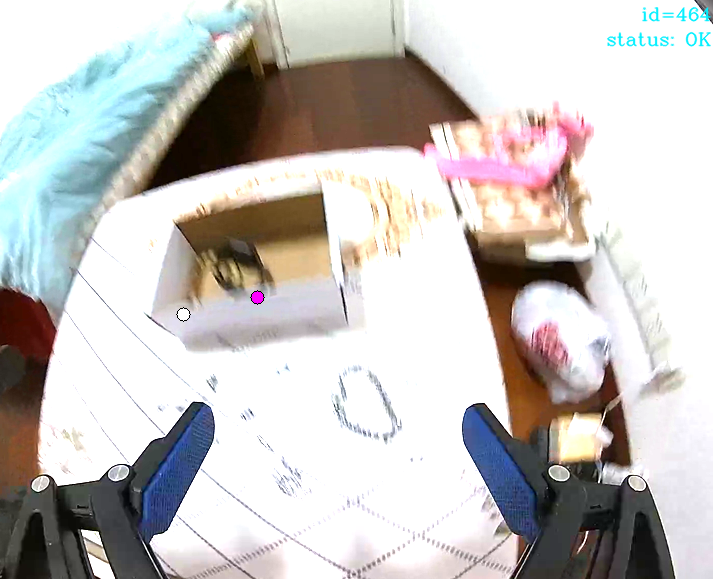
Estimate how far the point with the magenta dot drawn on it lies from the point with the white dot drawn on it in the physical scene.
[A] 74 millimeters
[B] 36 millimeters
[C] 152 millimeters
[A]

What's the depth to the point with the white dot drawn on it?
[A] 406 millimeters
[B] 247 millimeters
[B]

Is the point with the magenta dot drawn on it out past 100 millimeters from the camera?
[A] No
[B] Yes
[B]

